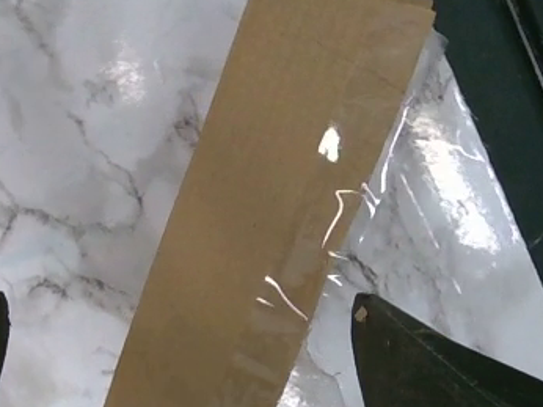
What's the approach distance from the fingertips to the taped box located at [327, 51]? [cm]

6.8cm

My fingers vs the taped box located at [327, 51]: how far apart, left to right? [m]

right 0.041m

